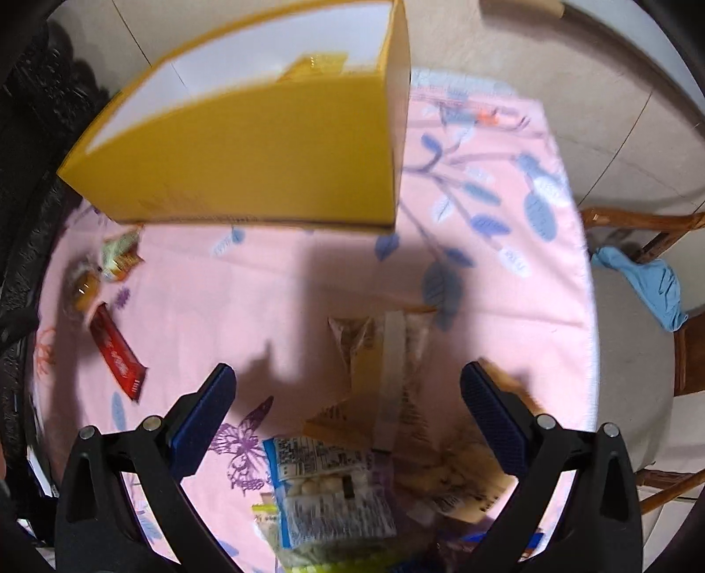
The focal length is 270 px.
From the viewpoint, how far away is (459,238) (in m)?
0.17

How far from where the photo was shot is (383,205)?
0.15m

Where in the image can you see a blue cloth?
[648,287]

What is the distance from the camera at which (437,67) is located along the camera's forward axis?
0.831ft

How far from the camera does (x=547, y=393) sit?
0.13 m

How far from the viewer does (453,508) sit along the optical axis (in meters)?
0.10

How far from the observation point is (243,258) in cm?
19.1

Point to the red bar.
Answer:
[117, 353]

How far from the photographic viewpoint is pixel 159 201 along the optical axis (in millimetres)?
170

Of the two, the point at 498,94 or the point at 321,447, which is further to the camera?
the point at 498,94

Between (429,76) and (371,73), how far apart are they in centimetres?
28.3

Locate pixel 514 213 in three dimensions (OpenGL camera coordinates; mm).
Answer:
(124, 57, -172)

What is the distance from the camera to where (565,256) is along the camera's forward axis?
0.504 ft

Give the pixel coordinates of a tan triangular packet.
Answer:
[384, 362]

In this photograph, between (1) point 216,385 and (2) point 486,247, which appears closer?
(1) point 216,385

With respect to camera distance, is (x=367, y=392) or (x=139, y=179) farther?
(x=139, y=179)

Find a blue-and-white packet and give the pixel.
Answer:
(326, 489)

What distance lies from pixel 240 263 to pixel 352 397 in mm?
131

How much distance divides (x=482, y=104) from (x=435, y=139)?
0.329 feet

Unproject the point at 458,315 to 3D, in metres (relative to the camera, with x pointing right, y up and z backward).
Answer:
(0.066, -0.016, -0.155)

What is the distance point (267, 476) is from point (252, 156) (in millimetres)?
187
